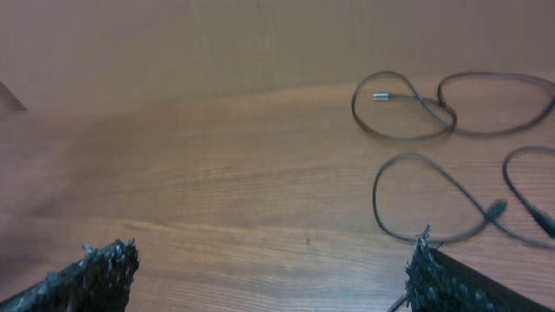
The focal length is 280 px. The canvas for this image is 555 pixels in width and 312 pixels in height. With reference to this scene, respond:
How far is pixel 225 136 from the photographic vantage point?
0.57 m

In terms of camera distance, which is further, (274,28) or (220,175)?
(274,28)

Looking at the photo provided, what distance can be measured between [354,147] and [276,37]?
0.955ft

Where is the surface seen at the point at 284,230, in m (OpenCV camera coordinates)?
(0.013, 0.103, 0.382)

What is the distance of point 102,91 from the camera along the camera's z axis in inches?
30.40

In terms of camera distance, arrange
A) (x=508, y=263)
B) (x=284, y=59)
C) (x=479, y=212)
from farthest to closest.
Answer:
1. (x=284, y=59)
2. (x=479, y=212)
3. (x=508, y=263)

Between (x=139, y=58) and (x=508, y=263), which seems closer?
(x=508, y=263)

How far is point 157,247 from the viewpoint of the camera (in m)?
0.40

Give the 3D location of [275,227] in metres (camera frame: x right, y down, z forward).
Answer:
(0.001, 0.100, 0.388)

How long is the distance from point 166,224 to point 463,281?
426 millimetres

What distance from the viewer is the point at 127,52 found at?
0.68 m

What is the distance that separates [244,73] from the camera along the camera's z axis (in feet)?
2.15

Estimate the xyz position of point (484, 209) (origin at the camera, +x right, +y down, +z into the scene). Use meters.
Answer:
(0.261, 0.068, 0.347)

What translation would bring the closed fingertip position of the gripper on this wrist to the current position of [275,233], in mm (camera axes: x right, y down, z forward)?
(1, 72, 286)

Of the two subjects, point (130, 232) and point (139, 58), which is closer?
point (130, 232)

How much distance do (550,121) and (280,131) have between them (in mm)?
430

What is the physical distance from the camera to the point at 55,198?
0.53m

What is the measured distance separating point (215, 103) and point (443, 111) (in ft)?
1.57

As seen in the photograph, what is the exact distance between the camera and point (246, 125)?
0.58m

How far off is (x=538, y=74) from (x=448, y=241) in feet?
1.40

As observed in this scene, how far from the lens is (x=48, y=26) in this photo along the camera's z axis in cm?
66.5

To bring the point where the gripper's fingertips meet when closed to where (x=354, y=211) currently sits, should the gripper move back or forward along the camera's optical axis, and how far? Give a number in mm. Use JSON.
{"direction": "forward", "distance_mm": 287}

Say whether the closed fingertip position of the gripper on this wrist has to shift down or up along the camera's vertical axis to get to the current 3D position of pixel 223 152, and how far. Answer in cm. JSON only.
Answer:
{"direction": "up", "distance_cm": 3.8}

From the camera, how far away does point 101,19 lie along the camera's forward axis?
2.063 ft

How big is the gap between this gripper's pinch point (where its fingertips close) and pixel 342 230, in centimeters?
29.2

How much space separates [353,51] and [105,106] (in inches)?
26.88

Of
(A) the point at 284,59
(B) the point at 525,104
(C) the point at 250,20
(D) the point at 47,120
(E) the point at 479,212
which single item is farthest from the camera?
(D) the point at 47,120
